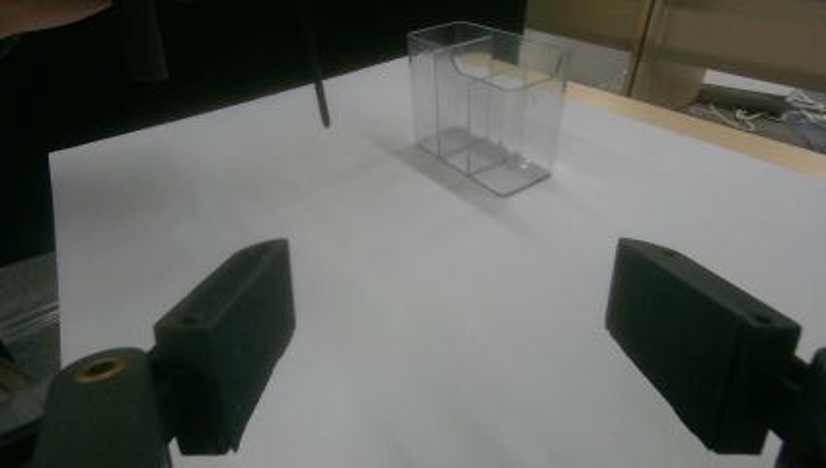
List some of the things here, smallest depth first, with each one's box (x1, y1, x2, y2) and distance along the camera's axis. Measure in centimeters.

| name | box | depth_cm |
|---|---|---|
| clear plastic organizer | [407, 21, 571, 195] | 30.2 |
| white cable | [690, 103, 766, 133] | 179.4 |

